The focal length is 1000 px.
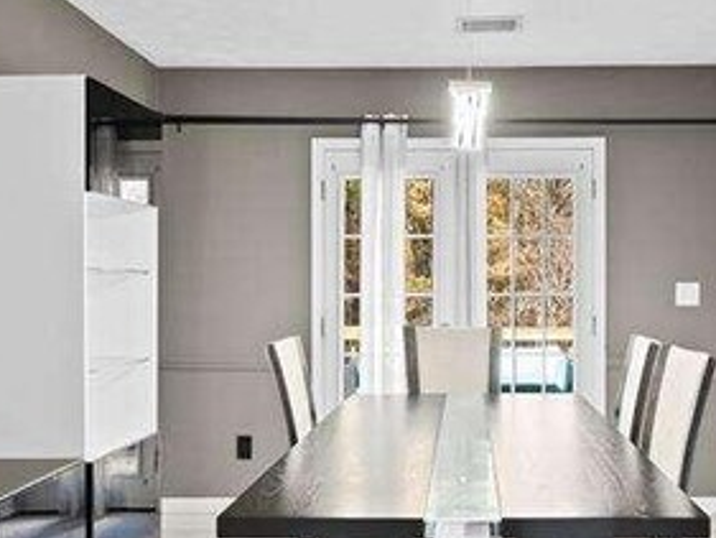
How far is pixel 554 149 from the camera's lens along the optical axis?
5548 millimetres

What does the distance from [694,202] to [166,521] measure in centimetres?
341

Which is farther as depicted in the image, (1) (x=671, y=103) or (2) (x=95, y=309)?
(1) (x=671, y=103)

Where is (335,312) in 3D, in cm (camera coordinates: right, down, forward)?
(-12, 25, 566)

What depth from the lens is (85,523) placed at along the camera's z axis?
136 inches

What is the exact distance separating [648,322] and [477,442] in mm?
2846

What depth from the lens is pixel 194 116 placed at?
569cm

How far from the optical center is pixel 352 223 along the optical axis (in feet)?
18.7

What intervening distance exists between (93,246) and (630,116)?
10.2 ft

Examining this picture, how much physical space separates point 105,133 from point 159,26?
1.29 metres

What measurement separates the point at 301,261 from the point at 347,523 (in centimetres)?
369

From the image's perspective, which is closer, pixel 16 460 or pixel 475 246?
pixel 16 460

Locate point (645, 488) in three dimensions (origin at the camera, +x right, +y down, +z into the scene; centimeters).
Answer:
(67, 51, 226)

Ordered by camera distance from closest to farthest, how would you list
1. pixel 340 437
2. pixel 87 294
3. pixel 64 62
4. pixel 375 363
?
1. pixel 340 437
2. pixel 87 294
3. pixel 64 62
4. pixel 375 363

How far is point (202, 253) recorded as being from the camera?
18.7ft

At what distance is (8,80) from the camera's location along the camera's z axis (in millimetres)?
3580

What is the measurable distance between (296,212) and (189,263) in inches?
26.1

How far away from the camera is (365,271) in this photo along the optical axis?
5.47 m

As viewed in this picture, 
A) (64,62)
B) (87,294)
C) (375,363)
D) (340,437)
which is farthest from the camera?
(375,363)

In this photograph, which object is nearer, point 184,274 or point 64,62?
point 64,62

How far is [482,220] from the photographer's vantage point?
5529 mm

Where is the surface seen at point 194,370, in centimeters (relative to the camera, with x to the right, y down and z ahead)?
(-90, 58, 571)

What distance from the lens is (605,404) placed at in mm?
5448
